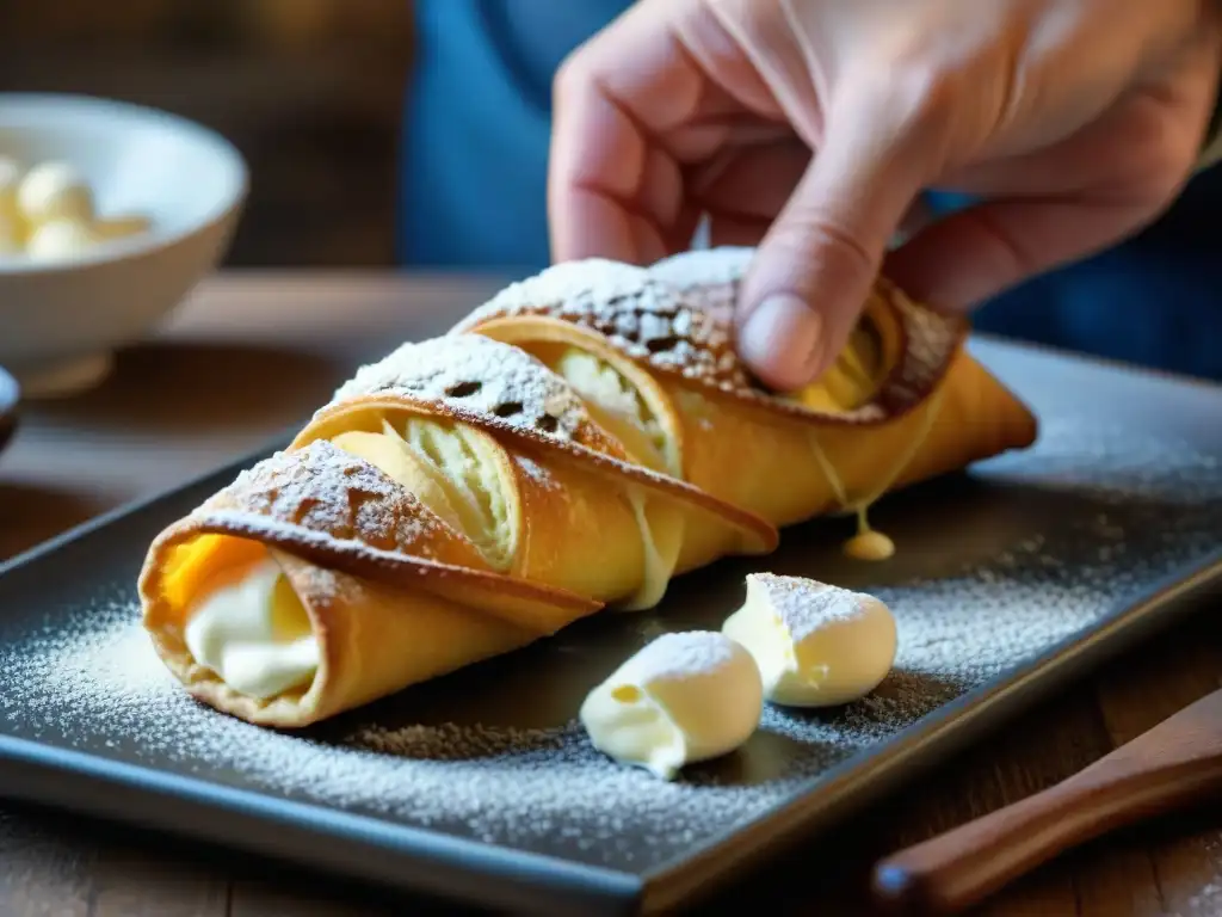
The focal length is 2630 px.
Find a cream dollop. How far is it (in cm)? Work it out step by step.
Position in the image: (676, 702)
Edge pixels: (591, 733), (759, 672)
Span in the image = sqrt((759 - 591)**2 + (733 - 672)**2) = 179 px
Physical span ~ 3.1 cm
Depth = focal length * physical span / span in the image = 2630 * 3.1 / 179 = 45.5 cm
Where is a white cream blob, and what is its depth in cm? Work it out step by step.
Position in the image: (814, 640)
Edge pixels: (732, 614), (892, 665)
Span in the image = sqrt((892 - 732)**2 + (665 - 614)**2) = 168 px
Physical span ~ 3.1 cm
Depth = focal length * physical span / span in the image = 2630 * 3.1 / 168 = 48.5 cm
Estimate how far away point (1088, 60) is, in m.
0.59
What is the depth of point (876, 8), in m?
0.58
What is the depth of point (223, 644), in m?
0.48
